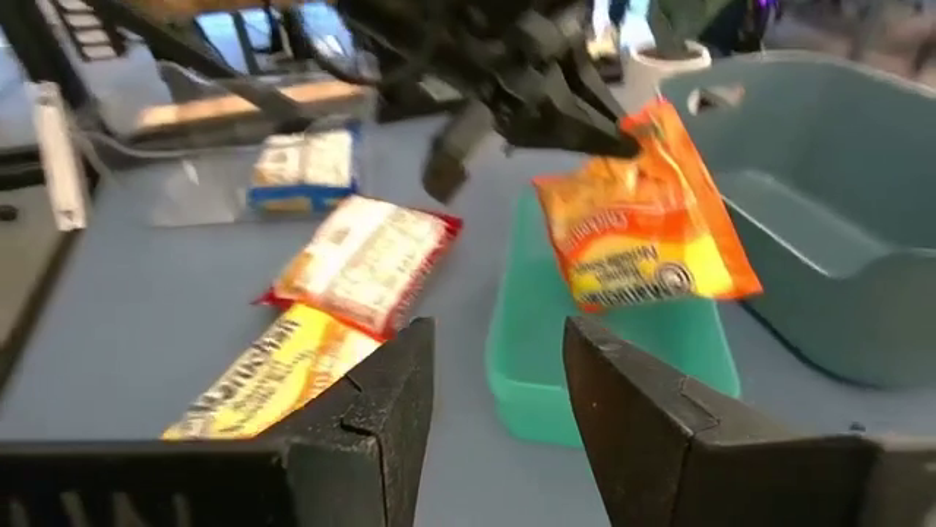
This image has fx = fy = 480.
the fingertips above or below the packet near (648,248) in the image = below
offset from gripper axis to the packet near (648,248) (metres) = right by 0.10 / down by 0.04
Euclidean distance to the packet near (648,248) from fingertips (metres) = 0.20
